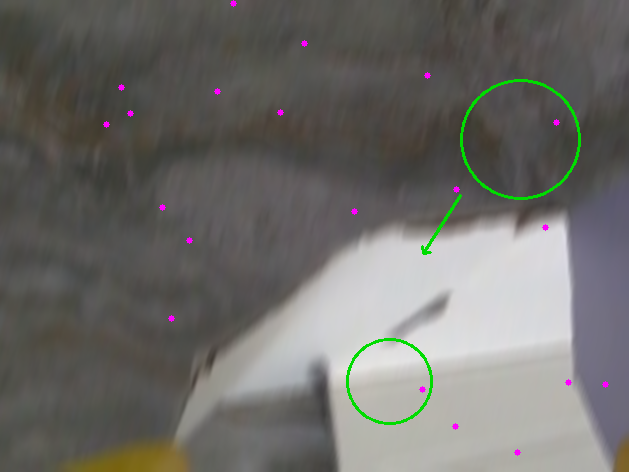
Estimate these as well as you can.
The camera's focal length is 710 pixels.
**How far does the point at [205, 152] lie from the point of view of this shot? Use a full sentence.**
The point at [205, 152] sits 11.2 inches from the camera.

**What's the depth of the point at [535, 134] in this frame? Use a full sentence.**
The estimated depth of the point at [535, 134] from the camera is 13.8 inches.

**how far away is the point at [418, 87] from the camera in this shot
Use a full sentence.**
The range from the camera to the point at [418, 87] is 13.2 inches.

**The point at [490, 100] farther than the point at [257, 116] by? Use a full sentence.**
Along the viewing axis, the point at [490, 100] lies beyond the point at [257, 116] by 2.0 inches.

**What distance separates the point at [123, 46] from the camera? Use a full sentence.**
From the viewpoint of this photo, the point at [123, 46] is 11.4 inches away.

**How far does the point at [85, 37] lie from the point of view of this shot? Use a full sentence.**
Looking through the camera, the point at [85, 37] is about 11.2 inches away.

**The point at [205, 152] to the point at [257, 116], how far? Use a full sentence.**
The point at [205, 152] and the point at [257, 116] are 1.2 inches apart.

